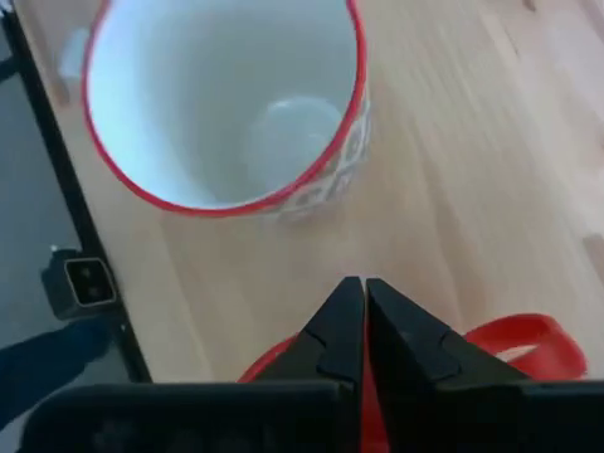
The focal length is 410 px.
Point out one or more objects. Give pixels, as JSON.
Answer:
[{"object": "red mug", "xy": [525, 342]}, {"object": "white mug", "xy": [229, 107]}]

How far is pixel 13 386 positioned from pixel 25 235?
57.6 centimetres

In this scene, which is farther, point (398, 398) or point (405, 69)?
point (405, 69)

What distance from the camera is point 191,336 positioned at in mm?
376

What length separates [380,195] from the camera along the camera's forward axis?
35.3cm

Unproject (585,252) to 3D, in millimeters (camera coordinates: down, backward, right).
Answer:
(21, -311, 229)

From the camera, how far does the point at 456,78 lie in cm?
34.5

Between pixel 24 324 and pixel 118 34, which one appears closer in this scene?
pixel 118 34

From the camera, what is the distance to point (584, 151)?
0.317 meters

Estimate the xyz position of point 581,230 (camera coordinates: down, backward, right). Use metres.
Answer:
(0.004, -0.313, 0.227)

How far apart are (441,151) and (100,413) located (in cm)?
34.6

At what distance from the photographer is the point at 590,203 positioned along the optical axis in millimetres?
313

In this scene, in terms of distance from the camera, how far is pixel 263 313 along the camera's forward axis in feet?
1.198

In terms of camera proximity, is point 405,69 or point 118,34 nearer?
point 118,34

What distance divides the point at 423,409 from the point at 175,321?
35.2 centimetres

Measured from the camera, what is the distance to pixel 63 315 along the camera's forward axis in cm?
35.2

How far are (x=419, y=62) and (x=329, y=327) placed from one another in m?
0.338

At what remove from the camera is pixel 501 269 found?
12.81 inches
